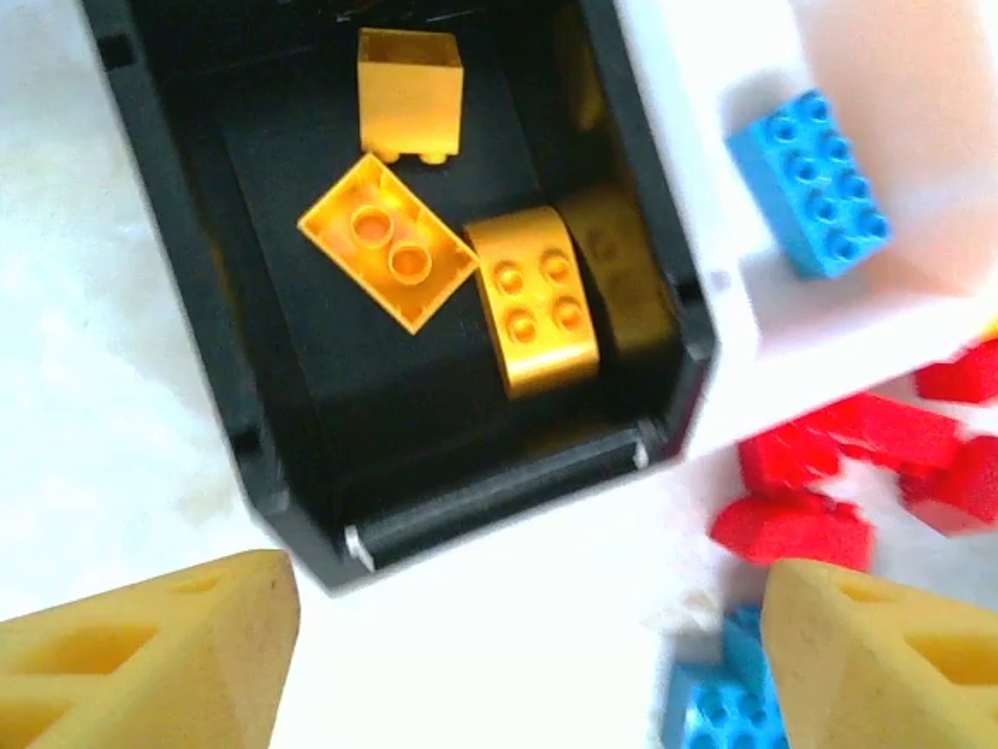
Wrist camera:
Question: sideways move needed to align with the black bin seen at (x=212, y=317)? A rough figure will do.
Answer: Just about 71mm to the left.

Question: How far apart are the fingertips and the blue lego? A rough figure will do.
Answer: I'd put it at 201mm.

Question: Ignoring left-right and up-down, how far ahead of the fingers along the tool axis is the black bin? A rough figure will do.
Answer: It's 68mm.

